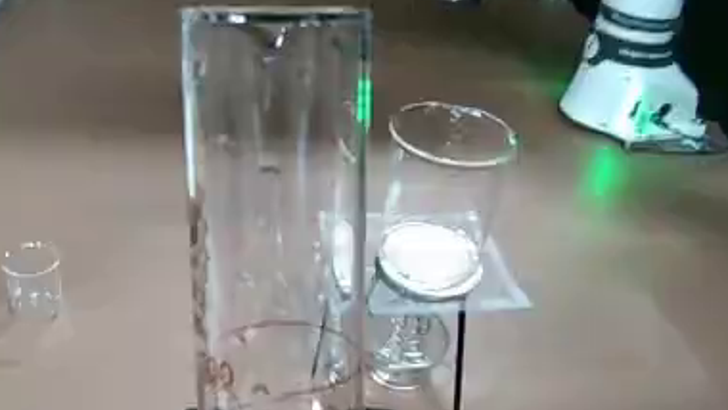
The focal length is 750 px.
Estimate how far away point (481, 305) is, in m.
0.56
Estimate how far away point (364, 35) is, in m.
0.11
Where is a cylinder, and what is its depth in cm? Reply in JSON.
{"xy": [274, 79], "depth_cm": 10.9}
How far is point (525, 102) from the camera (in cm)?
119.9
